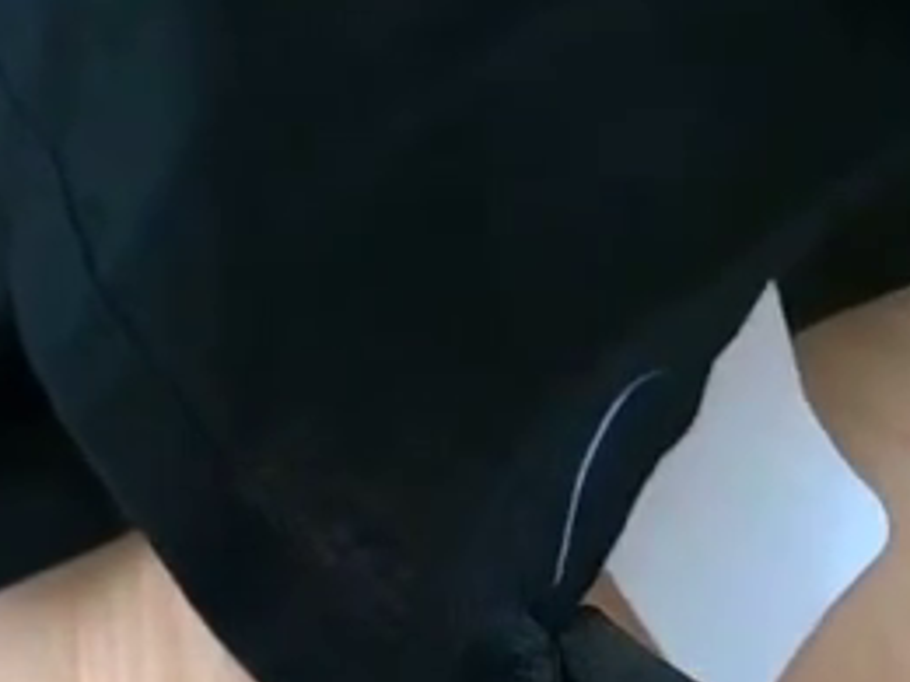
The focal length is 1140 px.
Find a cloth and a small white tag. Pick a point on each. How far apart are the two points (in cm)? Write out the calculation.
Cloth: at (348, 138), depth ≈ 17.5 cm
Small white tag: at (754, 536), depth ≈ 15.5 cm
Difference across the image ≈ 8.3 cm
Depth difference = 17.5 - 15.5 = 2.0 cm
Distance = √(difference across the image² + depth difference²) = √(8.3² + 2.0²) = 8.5 cm
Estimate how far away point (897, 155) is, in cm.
15.6
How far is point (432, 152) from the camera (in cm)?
17.3
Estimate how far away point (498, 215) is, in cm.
17.0
